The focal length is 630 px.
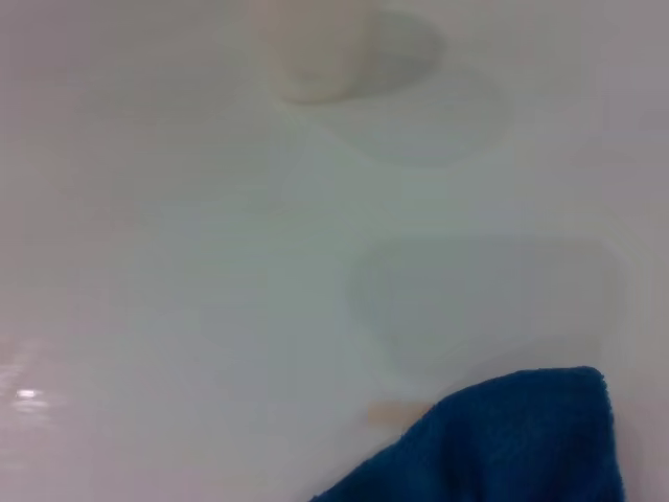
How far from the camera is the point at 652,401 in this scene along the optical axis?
0.723 ft

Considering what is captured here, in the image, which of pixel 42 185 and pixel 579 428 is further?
pixel 42 185

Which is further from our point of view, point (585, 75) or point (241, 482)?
point (585, 75)

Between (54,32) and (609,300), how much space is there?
0.309 metres

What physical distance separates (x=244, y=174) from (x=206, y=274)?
53 millimetres

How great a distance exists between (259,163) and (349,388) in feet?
0.379

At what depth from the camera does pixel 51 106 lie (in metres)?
0.318

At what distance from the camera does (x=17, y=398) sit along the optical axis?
23.7 centimetres

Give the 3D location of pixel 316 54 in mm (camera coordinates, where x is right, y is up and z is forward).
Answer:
(-12, 95, 307)

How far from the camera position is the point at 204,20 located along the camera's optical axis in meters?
0.343

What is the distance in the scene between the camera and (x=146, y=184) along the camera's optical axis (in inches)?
11.34

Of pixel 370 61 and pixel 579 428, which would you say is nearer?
pixel 579 428

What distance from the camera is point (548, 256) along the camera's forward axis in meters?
0.251

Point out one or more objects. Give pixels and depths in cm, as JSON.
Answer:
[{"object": "blue rag", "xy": [502, 445], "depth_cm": 20.4}]

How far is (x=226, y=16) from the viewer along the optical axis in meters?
0.343

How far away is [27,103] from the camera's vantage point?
0.320 meters

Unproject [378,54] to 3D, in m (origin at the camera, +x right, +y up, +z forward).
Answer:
(0.018, 0.098, 0.316)

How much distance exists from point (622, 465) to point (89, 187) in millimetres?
243
